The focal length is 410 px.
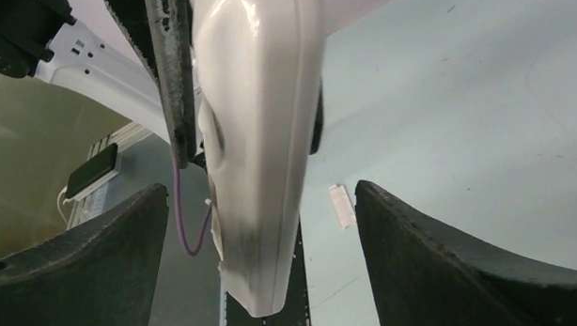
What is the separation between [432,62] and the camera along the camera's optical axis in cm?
54.4

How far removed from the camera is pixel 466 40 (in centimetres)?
53.1

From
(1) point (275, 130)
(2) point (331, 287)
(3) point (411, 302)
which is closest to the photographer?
(1) point (275, 130)

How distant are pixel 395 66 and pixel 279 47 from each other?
55.1 cm

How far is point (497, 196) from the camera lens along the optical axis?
419mm

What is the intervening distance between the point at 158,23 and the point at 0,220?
6.771ft

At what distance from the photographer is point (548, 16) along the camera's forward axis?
18.98 inches

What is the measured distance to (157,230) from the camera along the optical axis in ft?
0.44

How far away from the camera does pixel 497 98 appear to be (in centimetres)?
46.9

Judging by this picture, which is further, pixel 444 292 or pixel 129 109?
pixel 129 109

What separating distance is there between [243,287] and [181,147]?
0.06 m

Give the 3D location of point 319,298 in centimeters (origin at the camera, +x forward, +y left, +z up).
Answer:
(47.1, -3.4, -15.3)

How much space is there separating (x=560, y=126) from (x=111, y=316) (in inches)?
17.96

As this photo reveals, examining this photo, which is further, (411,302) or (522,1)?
(522,1)

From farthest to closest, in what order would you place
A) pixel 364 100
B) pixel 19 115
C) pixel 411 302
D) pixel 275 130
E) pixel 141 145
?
pixel 19 115
pixel 141 145
pixel 364 100
pixel 411 302
pixel 275 130

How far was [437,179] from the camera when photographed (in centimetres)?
46.2

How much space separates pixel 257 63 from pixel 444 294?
0.06 m

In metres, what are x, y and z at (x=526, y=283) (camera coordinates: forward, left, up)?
(0.057, -0.032, -0.016)

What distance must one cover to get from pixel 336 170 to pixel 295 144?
0.47 m

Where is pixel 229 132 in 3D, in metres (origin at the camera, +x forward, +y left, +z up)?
(0.081, 0.012, 0.006)

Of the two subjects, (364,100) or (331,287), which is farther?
(364,100)

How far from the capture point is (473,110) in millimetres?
479

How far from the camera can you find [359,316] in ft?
1.44
